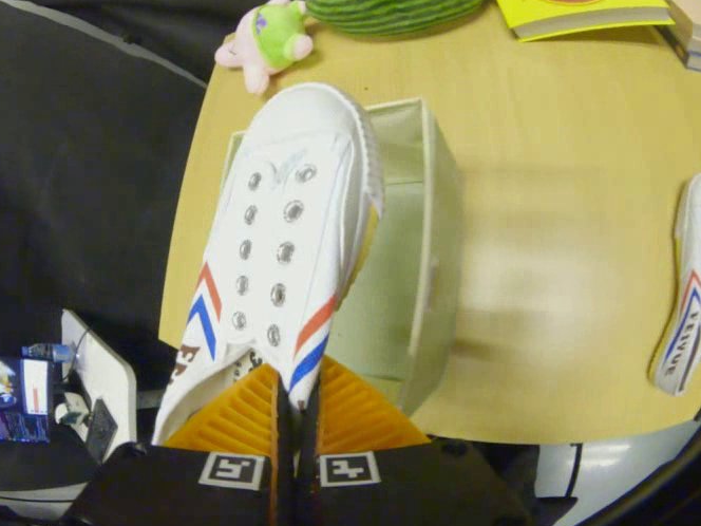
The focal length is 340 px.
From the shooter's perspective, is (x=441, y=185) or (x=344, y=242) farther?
(x=441, y=185)

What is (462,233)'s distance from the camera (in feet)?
1.153

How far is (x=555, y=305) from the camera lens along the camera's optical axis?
12.21 inches

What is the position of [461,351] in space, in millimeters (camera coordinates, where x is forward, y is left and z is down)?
(351, -125, 113)

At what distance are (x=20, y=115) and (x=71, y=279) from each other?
0.588 metres

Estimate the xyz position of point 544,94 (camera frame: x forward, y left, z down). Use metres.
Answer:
(0.322, -0.256, -0.224)

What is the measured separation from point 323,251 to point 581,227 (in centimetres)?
32.0

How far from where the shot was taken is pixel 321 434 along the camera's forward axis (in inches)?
3.68

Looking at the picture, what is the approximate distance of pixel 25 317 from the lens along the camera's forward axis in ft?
2.232

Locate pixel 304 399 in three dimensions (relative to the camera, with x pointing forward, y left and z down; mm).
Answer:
(116, 15, 59)

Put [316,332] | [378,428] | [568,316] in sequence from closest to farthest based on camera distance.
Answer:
1. [378,428]
2. [316,332]
3. [568,316]

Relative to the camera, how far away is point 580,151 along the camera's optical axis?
304mm

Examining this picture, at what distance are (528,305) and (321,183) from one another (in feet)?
0.971

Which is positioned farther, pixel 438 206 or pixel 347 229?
pixel 438 206

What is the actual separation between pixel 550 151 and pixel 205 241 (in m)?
0.533

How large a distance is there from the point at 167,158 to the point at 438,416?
1.006m

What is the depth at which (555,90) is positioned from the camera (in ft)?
1.029

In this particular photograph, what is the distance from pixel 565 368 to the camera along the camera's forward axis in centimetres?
29.4

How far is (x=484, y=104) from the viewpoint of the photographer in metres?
0.359

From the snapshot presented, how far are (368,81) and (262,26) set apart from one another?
8.05 inches

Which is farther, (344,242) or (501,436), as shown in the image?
(501,436)

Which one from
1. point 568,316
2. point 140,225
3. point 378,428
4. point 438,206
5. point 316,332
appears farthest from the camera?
point 140,225

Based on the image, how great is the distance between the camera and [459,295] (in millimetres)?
360
